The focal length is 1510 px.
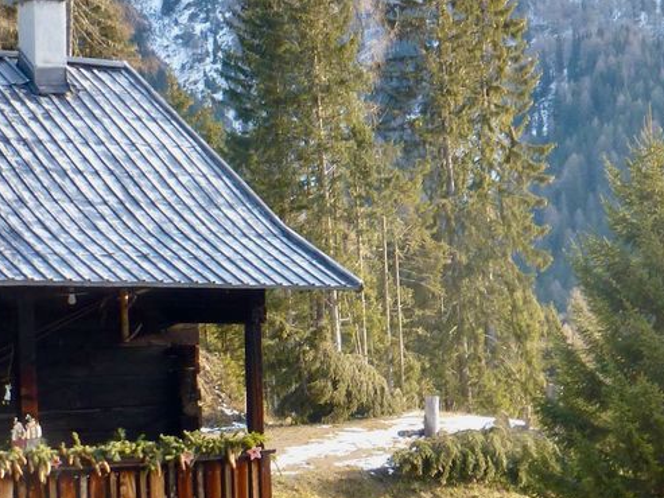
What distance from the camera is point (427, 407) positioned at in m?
35.8

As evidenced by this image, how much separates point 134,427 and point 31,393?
2760 mm

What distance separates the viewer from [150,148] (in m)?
17.1

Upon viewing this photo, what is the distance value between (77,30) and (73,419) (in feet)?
76.7

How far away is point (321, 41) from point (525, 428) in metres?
12.0

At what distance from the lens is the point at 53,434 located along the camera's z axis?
16569mm

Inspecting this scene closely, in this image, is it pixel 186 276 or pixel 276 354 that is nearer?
pixel 186 276

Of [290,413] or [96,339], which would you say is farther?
[290,413]

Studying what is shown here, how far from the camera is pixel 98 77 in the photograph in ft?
60.8

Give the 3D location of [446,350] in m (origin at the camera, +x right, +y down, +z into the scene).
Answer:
(3.49, 3.10, 45.83)

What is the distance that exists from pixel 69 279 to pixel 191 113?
1414 inches

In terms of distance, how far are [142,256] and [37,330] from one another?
219 cm

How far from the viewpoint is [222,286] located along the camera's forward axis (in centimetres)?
1420

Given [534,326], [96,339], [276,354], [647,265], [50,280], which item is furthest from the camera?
[534,326]

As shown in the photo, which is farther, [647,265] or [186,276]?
[647,265]

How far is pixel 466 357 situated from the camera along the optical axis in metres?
45.6

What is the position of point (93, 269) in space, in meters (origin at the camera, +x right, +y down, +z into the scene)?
(-2.20, 0.19, 13.95)

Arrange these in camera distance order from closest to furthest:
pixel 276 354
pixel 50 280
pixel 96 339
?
1. pixel 50 280
2. pixel 96 339
3. pixel 276 354

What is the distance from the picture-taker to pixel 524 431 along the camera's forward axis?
36064 mm

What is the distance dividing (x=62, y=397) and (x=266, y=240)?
9.96 ft

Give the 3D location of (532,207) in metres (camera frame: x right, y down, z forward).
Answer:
(6.50, -1.33, 48.79)

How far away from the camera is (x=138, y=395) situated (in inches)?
672

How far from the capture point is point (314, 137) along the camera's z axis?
4051 centimetres
